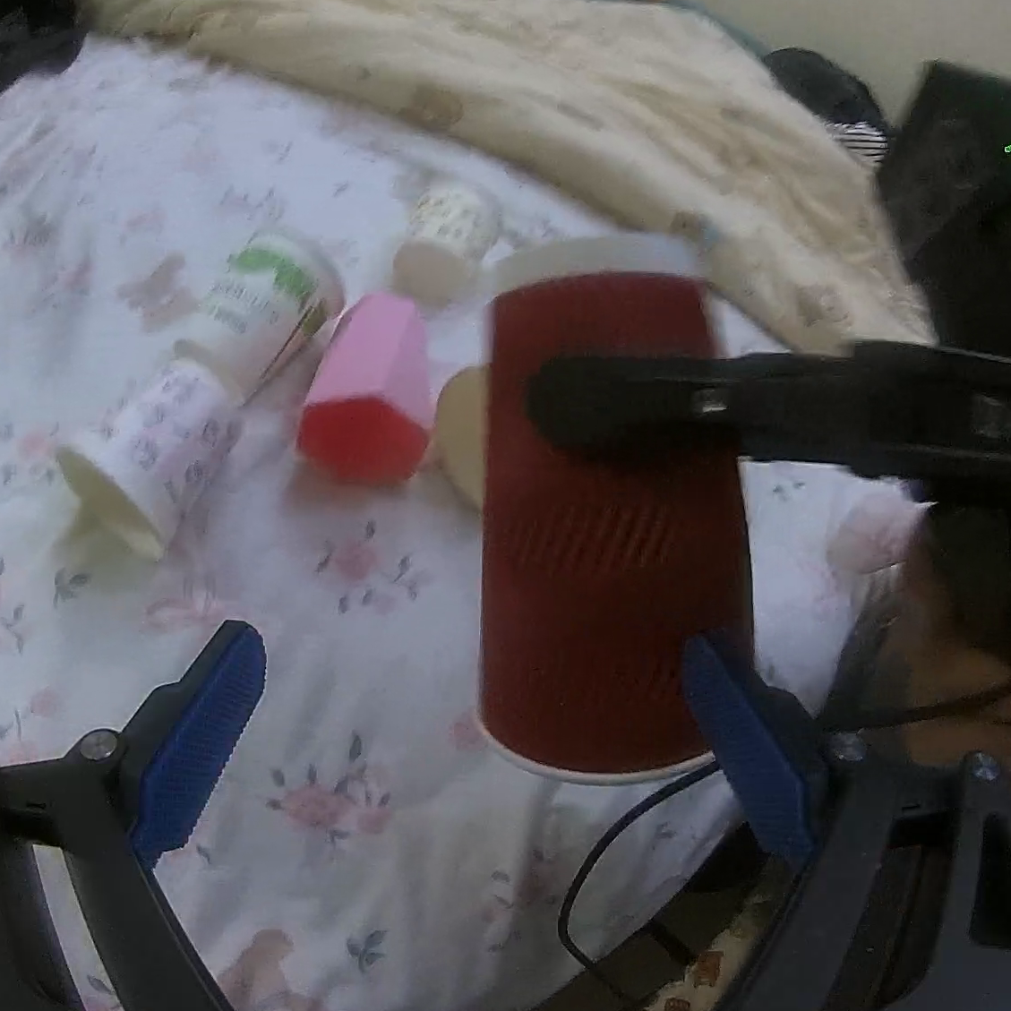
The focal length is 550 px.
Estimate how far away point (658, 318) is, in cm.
11.5
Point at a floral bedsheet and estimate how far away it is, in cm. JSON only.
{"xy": [371, 876], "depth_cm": 18.0}
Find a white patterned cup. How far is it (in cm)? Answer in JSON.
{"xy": [142, 467], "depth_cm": 18.9}
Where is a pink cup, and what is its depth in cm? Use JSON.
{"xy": [366, 424], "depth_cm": 25.0}
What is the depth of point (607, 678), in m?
0.113
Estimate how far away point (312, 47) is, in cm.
44.9
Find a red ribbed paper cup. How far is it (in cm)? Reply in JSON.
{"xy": [604, 561], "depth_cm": 11.4}
